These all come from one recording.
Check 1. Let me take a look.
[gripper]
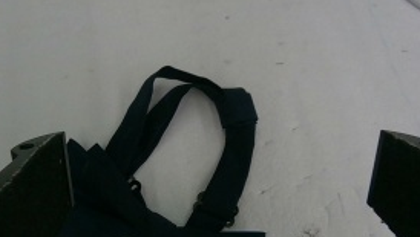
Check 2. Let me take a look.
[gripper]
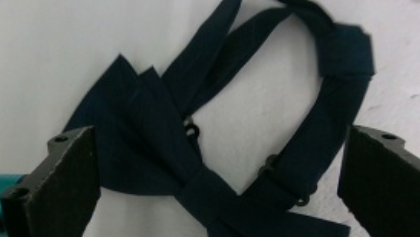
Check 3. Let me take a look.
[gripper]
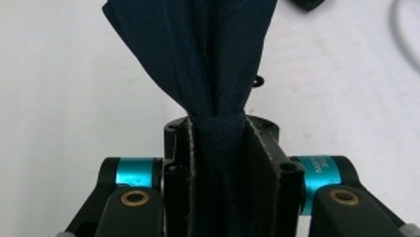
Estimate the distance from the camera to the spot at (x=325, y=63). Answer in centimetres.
The camera depth at the spot at (x=325, y=63) is 24.4 centimetres.
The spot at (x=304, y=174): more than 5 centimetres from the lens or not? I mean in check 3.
yes
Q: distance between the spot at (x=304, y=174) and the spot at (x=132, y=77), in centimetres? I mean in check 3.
The distance separating the spot at (x=304, y=174) and the spot at (x=132, y=77) is roughly 17.2 centimetres.
